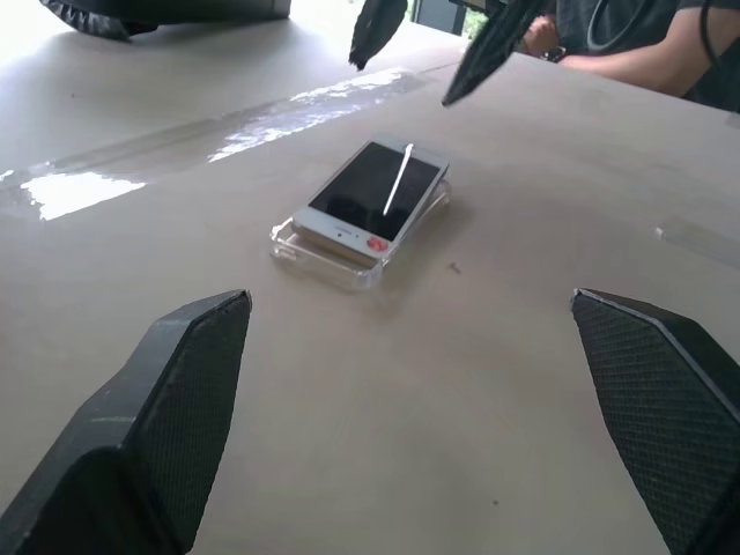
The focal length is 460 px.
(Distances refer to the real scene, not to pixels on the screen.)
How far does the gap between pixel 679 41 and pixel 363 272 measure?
90.6 cm

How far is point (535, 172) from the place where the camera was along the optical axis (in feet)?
1.130

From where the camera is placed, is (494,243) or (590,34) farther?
(590,34)

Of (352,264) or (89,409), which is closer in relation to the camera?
(89,409)

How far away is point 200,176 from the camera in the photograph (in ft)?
0.884

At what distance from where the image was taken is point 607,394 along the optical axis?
0.288 feet

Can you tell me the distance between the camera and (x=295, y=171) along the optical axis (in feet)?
0.962

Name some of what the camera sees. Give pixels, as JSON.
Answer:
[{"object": "clear plastic phone case", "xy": [302, 244]}]

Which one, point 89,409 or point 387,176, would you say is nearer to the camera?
point 89,409

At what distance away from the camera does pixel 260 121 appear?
34.1cm

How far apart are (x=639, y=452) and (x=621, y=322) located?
2.3cm

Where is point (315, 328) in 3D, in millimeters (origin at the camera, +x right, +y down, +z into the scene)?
(-23, 21, 190)

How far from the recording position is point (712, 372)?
6.3 centimetres

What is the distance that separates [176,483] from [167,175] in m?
0.237

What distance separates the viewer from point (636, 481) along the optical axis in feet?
0.253

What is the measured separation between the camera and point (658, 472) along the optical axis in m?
0.071

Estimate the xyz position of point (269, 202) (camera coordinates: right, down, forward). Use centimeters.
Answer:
(-5.7, -4.3, 25.9)

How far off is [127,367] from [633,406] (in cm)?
8.3
